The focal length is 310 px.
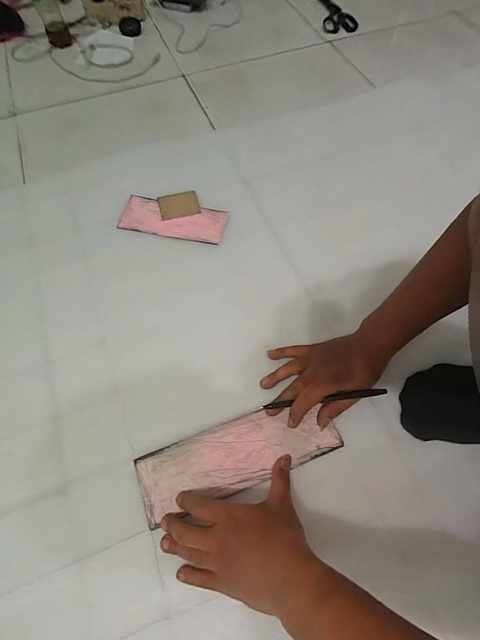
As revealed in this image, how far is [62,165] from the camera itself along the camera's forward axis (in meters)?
0.61

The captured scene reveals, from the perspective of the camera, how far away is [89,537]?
0.35 m

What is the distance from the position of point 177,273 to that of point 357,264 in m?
0.29

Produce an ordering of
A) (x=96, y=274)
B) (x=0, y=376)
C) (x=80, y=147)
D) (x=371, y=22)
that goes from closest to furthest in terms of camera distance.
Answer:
1. (x=0, y=376)
2. (x=96, y=274)
3. (x=80, y=147)
4. (x=371, y=22)

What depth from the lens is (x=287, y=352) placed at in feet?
1.42

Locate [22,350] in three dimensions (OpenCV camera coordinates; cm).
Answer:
(-31.4, 4.4, 44.9)

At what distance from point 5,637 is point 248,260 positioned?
0.53 meters

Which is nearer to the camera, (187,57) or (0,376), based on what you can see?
(0,376)

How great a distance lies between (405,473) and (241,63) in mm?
912

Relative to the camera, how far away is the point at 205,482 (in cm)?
37.7

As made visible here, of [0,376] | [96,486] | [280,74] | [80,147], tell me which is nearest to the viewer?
[96,486]

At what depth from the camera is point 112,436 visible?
0.40 metres

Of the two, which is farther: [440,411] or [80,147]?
[80,147]

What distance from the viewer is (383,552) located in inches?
13.44

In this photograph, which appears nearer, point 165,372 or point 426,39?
point 165,372

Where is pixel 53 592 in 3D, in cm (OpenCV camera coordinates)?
(-19.9, 29.1, 33.2)

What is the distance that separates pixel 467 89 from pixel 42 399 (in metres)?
1.02

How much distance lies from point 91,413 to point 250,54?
88.5 cm

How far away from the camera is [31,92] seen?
0.70 m

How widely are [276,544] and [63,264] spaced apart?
49.3cm

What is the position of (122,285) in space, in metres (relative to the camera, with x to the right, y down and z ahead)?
(-0.188, -0.054, 0.496)

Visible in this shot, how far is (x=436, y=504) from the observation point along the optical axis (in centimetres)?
36.3

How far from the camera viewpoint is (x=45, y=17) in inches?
28.30
